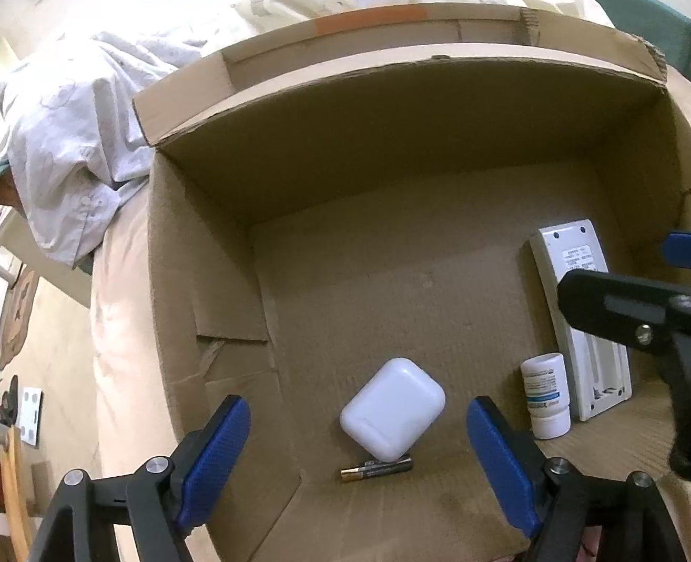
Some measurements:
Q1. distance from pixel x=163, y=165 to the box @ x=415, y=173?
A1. Somewhere around 14.2 cm.

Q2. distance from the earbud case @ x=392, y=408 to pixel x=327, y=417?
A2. Somewhere around 4.4 cm.

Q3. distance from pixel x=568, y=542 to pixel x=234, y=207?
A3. Somewhere around 20.5 cm.

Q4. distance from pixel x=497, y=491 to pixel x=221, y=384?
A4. Somewhere around 11.4 cm.

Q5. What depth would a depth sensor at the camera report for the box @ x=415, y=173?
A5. 19.1 cm.

